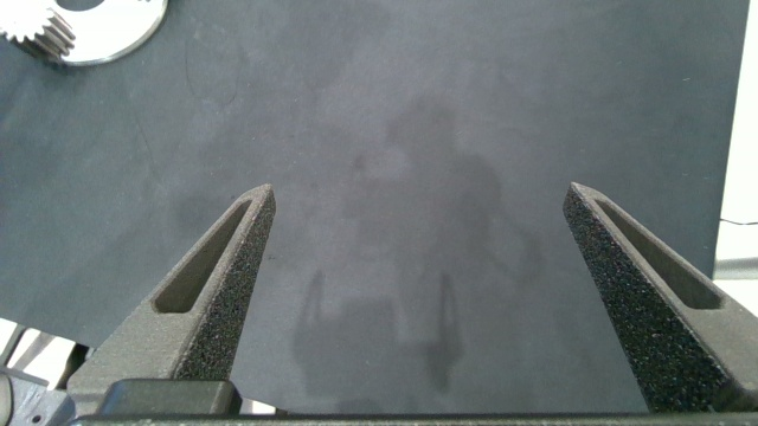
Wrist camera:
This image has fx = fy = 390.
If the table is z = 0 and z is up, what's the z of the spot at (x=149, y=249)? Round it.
Its height is 0.00 metres.
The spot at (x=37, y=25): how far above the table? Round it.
Its height is 0.04 metres.
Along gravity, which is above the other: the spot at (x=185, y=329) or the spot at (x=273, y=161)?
The spot at (x=185, y=329) is higher.
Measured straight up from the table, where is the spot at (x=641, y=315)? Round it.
It's 0.23 metres up.
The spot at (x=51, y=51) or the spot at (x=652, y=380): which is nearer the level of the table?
The spot at (x=51, y=51) is lower.
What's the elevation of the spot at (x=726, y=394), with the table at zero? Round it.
It's 0.25 metres up.
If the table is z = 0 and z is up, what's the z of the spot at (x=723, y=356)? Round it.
It's 0.24 metres up.
